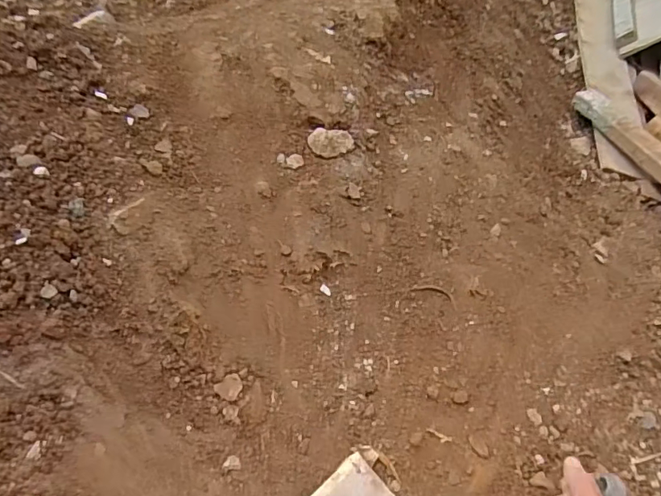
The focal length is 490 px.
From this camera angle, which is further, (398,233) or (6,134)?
(398,233)

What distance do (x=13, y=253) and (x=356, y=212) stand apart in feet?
1.53

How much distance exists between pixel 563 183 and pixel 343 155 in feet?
2.02

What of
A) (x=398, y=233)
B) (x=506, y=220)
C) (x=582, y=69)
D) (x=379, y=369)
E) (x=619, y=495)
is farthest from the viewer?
(x=582, y=69)

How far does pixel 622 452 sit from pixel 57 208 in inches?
34.06

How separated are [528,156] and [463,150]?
251mm

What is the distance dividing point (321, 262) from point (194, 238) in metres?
0.19

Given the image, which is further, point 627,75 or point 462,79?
point 627,75

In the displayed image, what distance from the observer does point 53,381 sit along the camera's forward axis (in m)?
0.54

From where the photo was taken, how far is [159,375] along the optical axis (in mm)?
604

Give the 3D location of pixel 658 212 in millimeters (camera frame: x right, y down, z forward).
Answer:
(780, -83, 1162)

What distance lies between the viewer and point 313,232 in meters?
0.75

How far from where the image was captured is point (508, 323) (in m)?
0.80

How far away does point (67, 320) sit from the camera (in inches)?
22.40

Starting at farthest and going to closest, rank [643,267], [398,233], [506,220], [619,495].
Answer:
1. [643,267]
2. [506,220]
3. [398,233]
4. [619,495]

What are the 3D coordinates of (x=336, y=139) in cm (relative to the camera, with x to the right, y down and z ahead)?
(0.9, -18.0, 81.3)

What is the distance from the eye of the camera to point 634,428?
760 mm

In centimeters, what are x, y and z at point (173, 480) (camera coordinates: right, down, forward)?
(-17.5, 25.9, 54.6)

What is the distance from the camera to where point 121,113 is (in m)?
0.75

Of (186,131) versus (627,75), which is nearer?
(186,131)

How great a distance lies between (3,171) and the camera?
2.015 feet

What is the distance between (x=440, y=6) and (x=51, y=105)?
94.8 centimetres

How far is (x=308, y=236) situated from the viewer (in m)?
0.75
